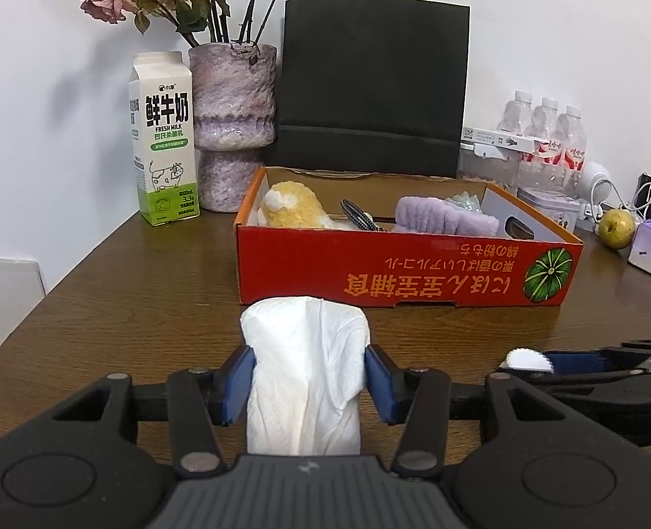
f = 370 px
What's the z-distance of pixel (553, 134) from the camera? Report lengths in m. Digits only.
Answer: 0.551
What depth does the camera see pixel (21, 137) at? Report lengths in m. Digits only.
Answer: 0.535
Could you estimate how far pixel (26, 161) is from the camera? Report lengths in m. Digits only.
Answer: 0.559
